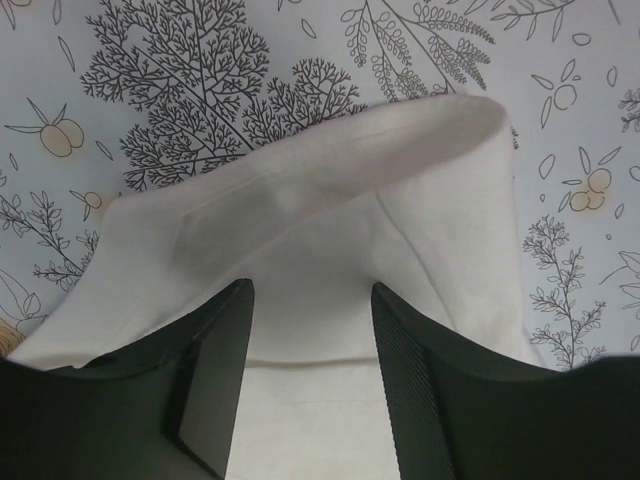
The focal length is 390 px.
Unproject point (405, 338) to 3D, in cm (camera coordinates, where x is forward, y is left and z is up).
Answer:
(9.9, -2.4, -2.4)

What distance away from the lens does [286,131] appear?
5.31 inches

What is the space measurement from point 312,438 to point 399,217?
11.7cm

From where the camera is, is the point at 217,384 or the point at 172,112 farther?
the point at 172,112

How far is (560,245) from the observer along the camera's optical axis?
157 millimetres

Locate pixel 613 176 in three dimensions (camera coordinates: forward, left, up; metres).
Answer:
(0.146, -0.114, 0.025)

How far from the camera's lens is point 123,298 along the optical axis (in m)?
0.154

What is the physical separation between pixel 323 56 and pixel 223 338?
0.304 ft

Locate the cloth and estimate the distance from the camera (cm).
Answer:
[330,180], 13.5 cm

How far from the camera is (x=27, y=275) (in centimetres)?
15.4

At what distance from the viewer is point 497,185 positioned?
0.121 meters

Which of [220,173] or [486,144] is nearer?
[486,144]

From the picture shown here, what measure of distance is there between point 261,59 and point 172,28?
0.094ft

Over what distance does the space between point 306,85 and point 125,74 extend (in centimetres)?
5.9

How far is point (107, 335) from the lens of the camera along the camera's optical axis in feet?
0.529

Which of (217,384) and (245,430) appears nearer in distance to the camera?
(217,384)

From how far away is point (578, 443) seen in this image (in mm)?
40

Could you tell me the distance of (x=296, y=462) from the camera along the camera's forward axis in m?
0.186
